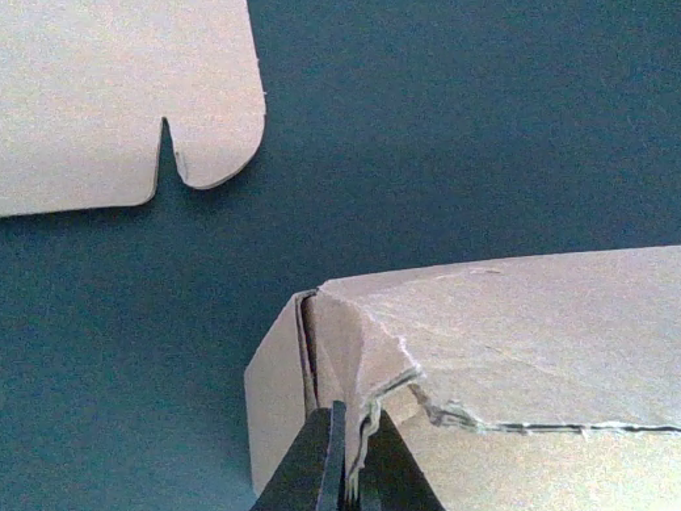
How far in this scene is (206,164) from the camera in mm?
291

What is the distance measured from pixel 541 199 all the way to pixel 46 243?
1.020 ft

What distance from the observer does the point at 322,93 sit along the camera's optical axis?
33.7cm

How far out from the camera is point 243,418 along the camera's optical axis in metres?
0.269

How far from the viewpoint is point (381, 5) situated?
371mm

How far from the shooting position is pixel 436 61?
37.0 centimetres

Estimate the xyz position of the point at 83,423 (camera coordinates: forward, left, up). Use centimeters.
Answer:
(25.0, 12.5, -8.2)

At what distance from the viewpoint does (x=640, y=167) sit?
395mm

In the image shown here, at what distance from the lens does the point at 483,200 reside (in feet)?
1.139

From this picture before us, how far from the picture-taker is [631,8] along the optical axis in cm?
44.5

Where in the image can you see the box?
(554, 331)

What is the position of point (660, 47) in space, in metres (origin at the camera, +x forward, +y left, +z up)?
(0.441, -0.279, 0.181)

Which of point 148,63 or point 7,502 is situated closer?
point 7,502

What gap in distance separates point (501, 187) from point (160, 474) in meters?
0.273

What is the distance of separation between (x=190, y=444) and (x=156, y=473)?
2.0 cm

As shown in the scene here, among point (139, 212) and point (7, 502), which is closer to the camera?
point (7, 502)

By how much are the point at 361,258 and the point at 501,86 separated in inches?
7.06

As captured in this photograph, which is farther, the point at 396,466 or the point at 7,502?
the point at 7,502
